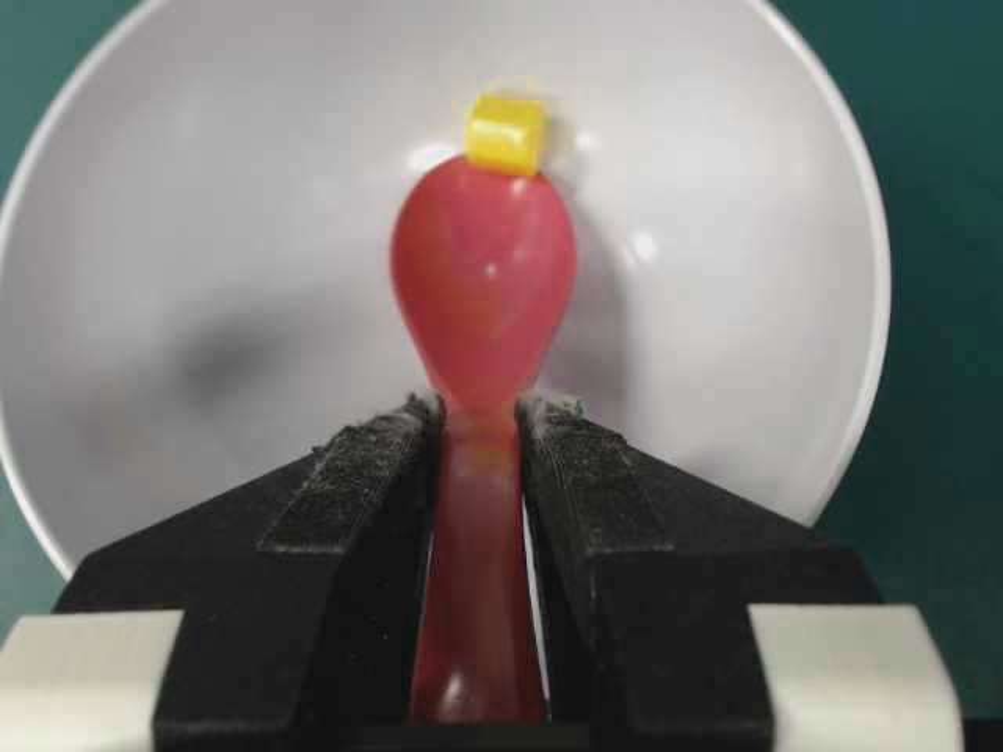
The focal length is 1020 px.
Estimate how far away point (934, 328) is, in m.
0.231
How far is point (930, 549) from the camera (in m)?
0.217
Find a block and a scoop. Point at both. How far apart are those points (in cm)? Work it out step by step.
Block: at (505, 132), depth ≈ 20.0 cm
Scoop: at (483, 300), depth ≈ 19.1 cm
Offset in the image plane ≈ 3.4 cm
Depth offset = 20.0 - 19.1 = 0.9 cm
Total distance = √(offset in the image plane² + depth offset²) = √(3.4² + 0.9²) = 3.5 cm
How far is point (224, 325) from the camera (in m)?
0.217
